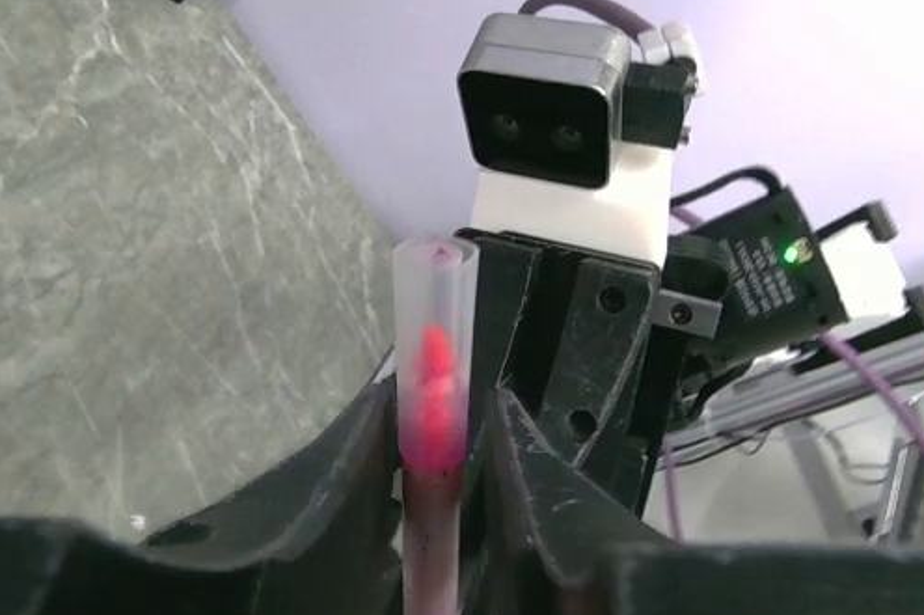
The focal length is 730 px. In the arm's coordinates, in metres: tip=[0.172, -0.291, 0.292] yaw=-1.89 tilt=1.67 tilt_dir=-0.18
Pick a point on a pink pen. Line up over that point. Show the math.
Pink pen: pixel (433, 269)
Where the gripper would land: left of the picture
Gap right in the picture: about -0.031 m, after correcting for the viewing angle (in raw pixels, the point is right of the landing spot)
Gap up in the picture: about -0.007 m
Picture right, in the arm's axes = (cos(yaw), sin(yaw)) = (cos(-1.89), sin(-1.89)) = (-0.314, -0.949)
Picture up, in the arm's axes = (-sin(yaw), cos(yaw)) = (0.949, -0.314)
Move = gap right * picture right + gap up * picture up = -0.031 * (-0.314, -0.949) + (-0.007) * (0.949, -0.314) = (0.003, 0.032) m
Target = tip + move = (0.172, -0.291) + (0.003, 0.032) = (0.175, -0.259) m
Distance to move = sqrt(0.003^2 + 0.032^2) = 0.032 m
Lined up before the move (within 0.02 m)? 0.032 >= 0.02, so no
